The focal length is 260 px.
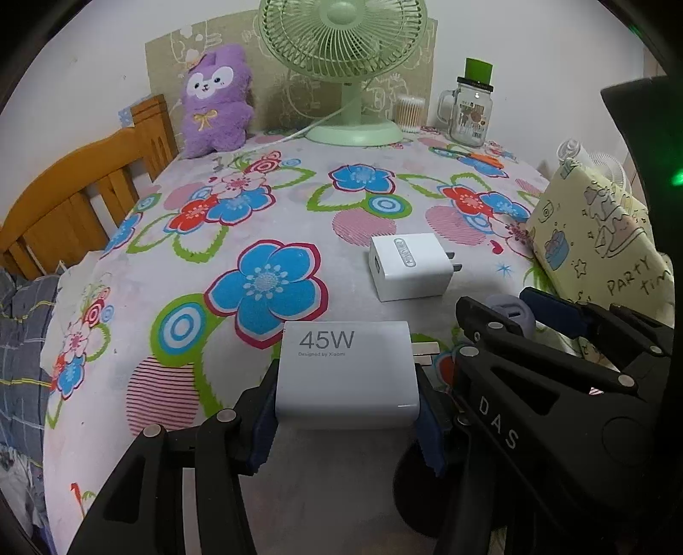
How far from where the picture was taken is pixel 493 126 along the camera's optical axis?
1.622 feet

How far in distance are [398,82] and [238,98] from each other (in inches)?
12.93

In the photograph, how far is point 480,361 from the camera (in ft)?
0.247

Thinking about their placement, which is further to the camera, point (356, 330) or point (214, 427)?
point (356, 330)

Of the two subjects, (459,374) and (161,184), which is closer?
(459,374)

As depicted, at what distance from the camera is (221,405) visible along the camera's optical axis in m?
0.120

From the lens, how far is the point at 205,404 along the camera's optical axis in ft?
0.391

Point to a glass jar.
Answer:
(472, 110)

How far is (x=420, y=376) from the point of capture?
100 mm

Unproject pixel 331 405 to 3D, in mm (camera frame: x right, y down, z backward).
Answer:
(-5, 39, -90)

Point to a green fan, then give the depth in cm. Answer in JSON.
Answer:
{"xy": [354, 128], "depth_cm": 36.1}

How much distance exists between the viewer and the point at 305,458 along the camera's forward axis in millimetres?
106

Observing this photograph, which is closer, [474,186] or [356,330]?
[356,330]

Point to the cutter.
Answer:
[515, 316]

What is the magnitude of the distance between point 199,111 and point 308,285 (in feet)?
1.291

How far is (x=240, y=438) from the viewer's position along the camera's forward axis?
0.225ft

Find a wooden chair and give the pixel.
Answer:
(86,192)

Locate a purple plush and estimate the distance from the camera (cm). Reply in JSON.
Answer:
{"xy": [215, 102], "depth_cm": 30.1}

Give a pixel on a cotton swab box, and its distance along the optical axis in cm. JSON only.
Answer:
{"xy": [410, 113], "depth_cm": 40.6}

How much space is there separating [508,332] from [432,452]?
0.055 meters

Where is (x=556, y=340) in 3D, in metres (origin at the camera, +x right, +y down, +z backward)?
(0.155, 0.031, -0.144)

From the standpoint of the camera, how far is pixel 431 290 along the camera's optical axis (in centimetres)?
16.2

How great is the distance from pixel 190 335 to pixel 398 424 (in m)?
0.133
